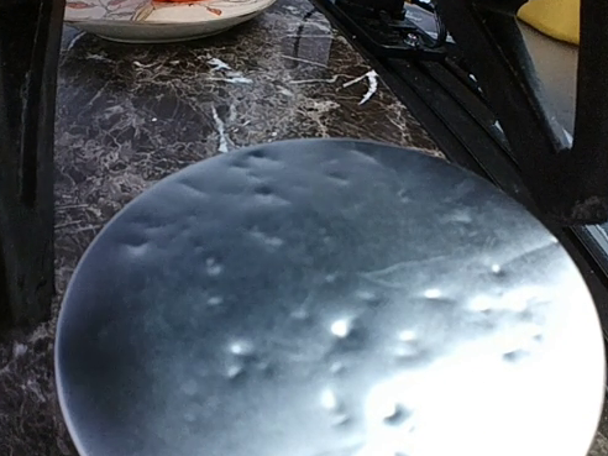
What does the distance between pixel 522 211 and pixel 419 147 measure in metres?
0.157

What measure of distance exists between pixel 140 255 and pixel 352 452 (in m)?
0.042

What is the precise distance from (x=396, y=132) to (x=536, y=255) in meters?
0.175

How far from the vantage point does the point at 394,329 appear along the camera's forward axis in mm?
55

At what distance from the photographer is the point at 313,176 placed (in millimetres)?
78

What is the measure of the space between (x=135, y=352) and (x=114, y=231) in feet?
0.077

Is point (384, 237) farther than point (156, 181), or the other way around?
point (156, 181)

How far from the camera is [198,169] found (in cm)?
7.7

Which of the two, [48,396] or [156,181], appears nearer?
[48,396]

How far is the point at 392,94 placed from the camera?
26.3 cm

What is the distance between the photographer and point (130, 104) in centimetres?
21.7

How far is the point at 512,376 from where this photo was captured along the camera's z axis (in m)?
0.049

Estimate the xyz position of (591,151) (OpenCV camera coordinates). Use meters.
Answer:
(0.054, -0.014, 0.066)

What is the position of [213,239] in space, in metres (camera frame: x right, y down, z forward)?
(-0.014, 0.002, 0.066)

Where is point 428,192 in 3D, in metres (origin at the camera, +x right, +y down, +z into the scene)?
(0.023, -0.007, 0.075)

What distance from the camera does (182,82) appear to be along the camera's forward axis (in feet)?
0.792

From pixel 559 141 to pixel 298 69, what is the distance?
0.221m

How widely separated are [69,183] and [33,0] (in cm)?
12.3

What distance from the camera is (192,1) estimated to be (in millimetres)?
327

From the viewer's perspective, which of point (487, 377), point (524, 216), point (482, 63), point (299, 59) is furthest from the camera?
point (299, 59)

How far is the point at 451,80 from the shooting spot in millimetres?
296

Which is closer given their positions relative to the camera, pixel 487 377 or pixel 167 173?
pixel 487 377

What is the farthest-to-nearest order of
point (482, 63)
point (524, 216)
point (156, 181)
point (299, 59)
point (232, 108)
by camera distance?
point (299, 59) > point (232, 108) > point (156, 181) > point (482, 63) > point (524, 216)
